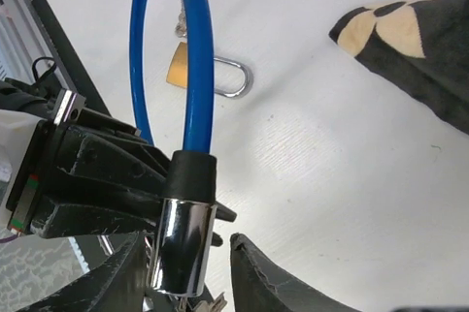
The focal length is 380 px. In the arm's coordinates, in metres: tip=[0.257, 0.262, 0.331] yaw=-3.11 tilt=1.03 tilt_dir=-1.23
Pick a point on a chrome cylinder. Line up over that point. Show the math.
Chrome cylinder: at (184, 235)
Going straight down, the gripper lands at: (201, 239)
Error right in the picture ~ -0.002 m
Error up in the picture ~ 0.001 m
Picture right, in the arm's axes = (cos(yaw), sin(yaw)) = (cos(-3.11), sin(-3.11)) = (-1.000, -0.032)
Picture up, in the arm's axes = (-sin(yaw), cos(yaw)) = (0.032, -1.000)
Move = error right * picture right + error up * picture up = -0.002 * (-1.000, -0.032) + 0.001 * (0.032, -1.000) = (0.002, -0.001) m
Target = tip + move = (0.257, 0.262) + (0.002, -0.001) = (0.259, 0.261) m
Length of the move = sqrt(0.002**2 + (-0.001)**2) = 0.002 m
Lined up before moving (within 0.02 m)? 0.002 < 0.02, so yes
